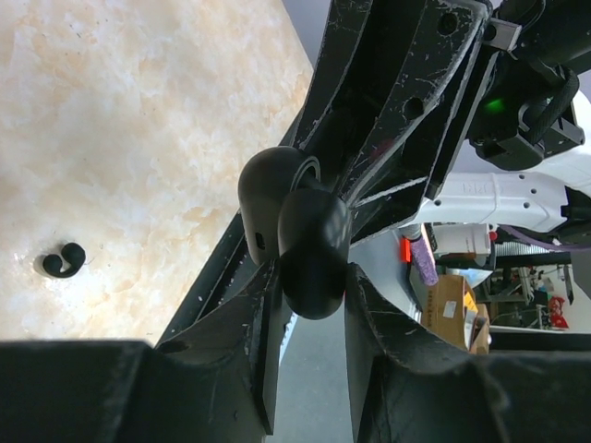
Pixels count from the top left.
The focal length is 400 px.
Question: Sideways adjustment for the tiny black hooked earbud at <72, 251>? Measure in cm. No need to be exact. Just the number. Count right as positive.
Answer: -17

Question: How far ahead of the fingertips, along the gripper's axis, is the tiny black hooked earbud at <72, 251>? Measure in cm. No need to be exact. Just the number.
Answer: 8

